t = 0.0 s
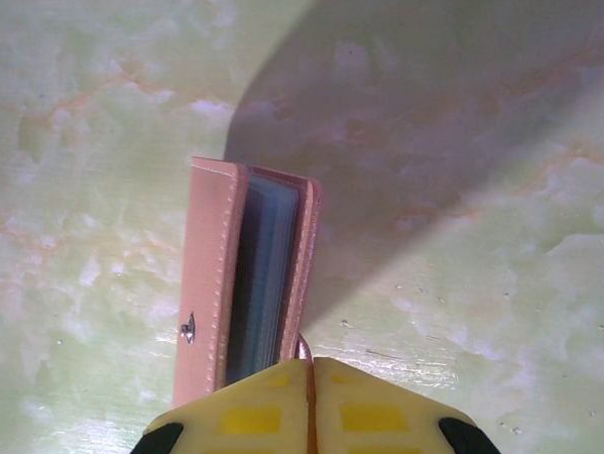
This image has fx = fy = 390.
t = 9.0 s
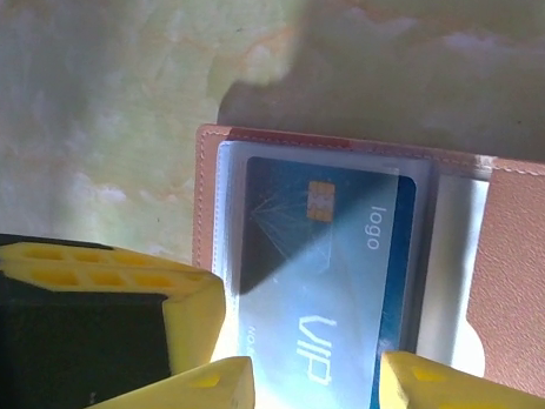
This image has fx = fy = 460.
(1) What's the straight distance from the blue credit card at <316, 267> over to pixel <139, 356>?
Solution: Roughly 5.2 cm.
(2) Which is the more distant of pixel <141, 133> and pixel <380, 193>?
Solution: Pixel <141, 133>.
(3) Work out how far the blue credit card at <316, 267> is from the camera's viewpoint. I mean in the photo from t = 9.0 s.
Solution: Roughly 13.3 cm.
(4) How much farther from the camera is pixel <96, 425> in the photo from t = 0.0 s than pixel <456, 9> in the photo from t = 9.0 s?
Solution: 7.3 cm.
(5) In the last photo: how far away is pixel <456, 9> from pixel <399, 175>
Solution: Roughly 4.7 cm.
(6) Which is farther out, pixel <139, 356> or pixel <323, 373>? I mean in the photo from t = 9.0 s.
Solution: Pixel <323, 373>.
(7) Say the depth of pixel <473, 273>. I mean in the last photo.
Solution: Roughly 12.2 cm.
